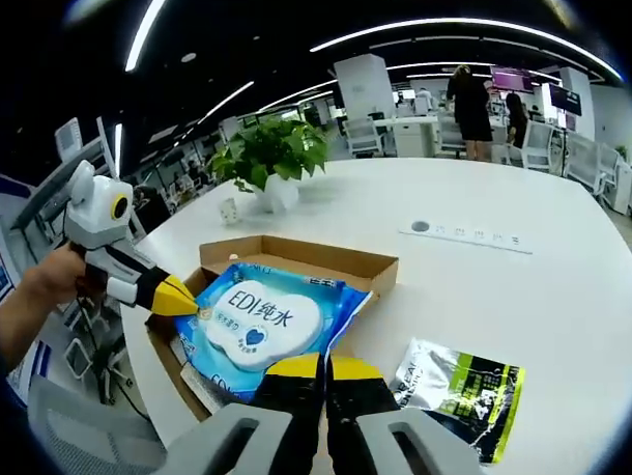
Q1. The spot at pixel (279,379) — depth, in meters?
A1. Roughly 0.074 meters.

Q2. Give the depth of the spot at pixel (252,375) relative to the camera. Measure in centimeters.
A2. 11.8 centimeters or so.

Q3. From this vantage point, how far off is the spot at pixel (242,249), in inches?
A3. About 17.0 inches.

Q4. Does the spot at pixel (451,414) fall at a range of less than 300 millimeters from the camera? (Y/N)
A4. Y.

